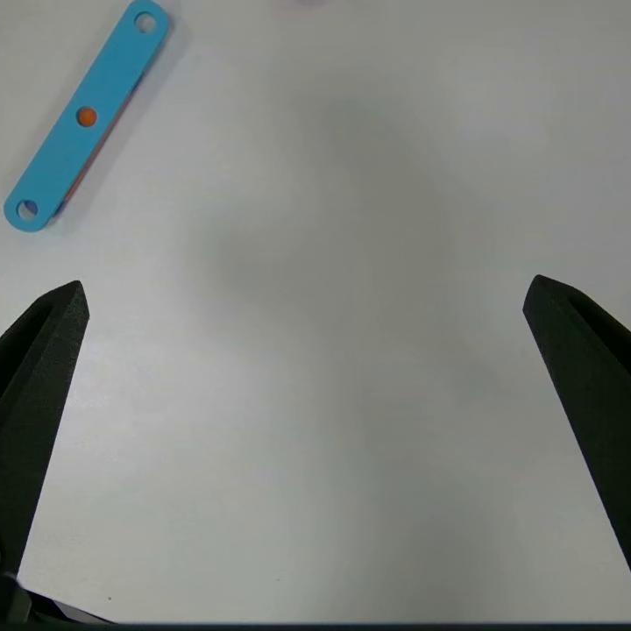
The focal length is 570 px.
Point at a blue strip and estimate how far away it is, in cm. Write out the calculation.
Location: (131, 46)
Endpoints: (67, 104), (108, 130)
Span in the image = sqrt((108 - 67)**2 + (130 - 104)**2) = 49 px
Real span ~ 2.1 cm
Depth = focal length * real span / span in the image = 570 * 2.1 / 49 = 24.4 cm
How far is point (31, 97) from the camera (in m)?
0.266
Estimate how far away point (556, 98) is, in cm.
29.2
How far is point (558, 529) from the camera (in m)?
0.311
